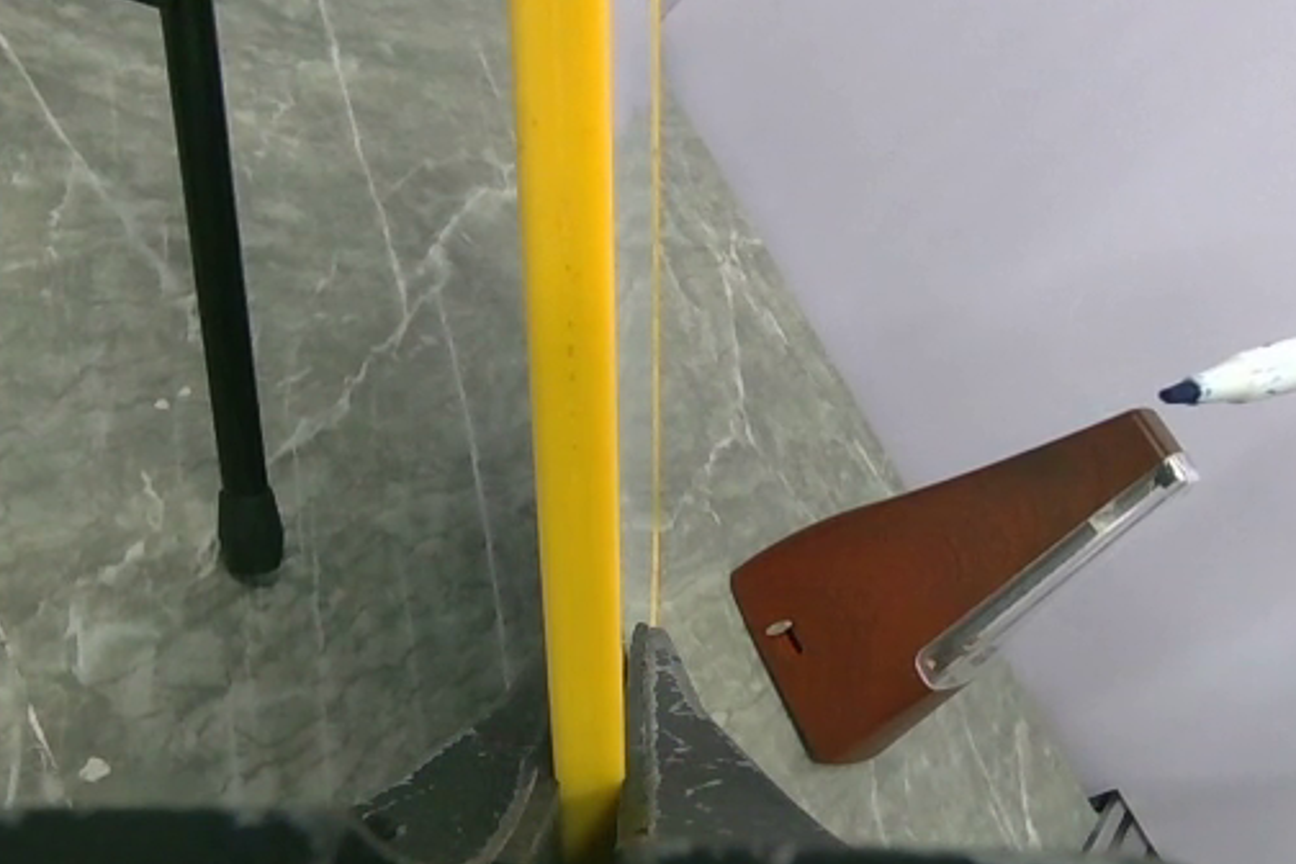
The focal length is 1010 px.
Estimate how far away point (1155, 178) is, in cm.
65.3
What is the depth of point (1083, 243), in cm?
68.2
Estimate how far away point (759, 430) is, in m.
0.610
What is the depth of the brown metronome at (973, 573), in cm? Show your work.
Physical size ≈ 20.1 cm
Edges: (772, 674), (1189, 466)
Size in pixels = √((1189 - 772)² + (674 - 466)²) = 466 px
Distance = focal length · physical size / size in pixels = 1010 · 20.1 / 466 = 43.6 cm
